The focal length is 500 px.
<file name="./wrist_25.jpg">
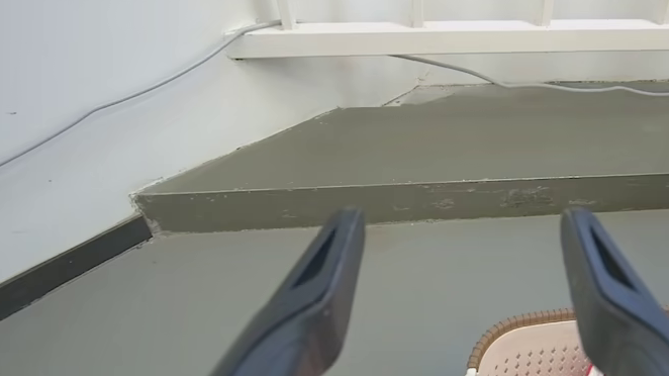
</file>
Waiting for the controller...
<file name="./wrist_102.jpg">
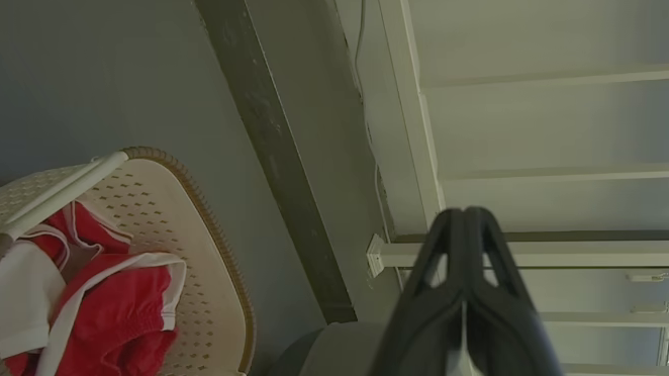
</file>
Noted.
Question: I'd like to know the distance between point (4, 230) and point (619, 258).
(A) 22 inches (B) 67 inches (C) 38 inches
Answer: (C)

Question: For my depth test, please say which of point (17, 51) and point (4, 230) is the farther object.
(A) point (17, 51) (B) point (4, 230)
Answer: (A)

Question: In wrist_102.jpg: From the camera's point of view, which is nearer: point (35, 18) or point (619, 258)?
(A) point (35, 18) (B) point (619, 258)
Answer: (A)

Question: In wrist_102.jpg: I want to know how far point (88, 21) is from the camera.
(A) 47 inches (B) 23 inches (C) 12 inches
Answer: (B)

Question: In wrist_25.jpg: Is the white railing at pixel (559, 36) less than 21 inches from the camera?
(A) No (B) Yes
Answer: (A)

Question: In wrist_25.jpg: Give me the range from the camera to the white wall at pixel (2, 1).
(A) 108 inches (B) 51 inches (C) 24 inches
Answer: (C)

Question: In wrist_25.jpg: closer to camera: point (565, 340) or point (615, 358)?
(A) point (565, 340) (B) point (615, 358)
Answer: (B)

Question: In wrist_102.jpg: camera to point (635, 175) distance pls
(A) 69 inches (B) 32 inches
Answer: (B)

